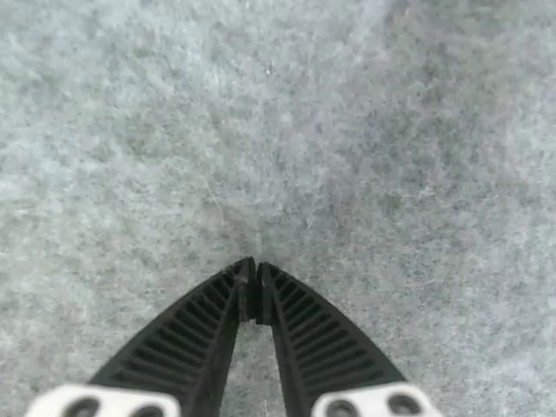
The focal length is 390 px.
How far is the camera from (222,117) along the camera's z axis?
11.4 centimetres

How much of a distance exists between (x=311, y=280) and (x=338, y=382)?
4.6 cm

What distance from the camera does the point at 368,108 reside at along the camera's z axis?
11.8cm

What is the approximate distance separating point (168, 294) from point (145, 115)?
5.3cm

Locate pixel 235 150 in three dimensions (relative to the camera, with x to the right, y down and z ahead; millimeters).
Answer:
(-11, -16, 116)

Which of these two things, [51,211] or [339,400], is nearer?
[339,400]

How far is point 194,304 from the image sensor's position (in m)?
0.101

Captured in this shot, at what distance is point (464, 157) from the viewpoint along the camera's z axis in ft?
0.408

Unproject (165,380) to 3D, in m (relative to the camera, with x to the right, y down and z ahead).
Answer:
(-0.022, 0.036, 0.081)

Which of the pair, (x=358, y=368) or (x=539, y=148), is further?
(x=539, y=148)

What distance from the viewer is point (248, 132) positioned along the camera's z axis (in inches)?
4.55

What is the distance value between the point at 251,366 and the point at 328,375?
5.0 centimetres

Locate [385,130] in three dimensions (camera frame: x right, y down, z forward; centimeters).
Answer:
(3.4, -2.2, 12.0)

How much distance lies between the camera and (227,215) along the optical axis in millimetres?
119

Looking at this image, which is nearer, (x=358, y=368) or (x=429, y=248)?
(x=358, y=368)

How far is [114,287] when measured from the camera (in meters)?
0.118

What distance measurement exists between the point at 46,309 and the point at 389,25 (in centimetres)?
13.1

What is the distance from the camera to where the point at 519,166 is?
126 millimetres

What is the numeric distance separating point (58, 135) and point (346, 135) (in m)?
0.082

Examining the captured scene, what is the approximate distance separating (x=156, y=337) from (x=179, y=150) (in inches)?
2.03

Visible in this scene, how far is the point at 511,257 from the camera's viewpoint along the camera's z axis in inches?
5.16
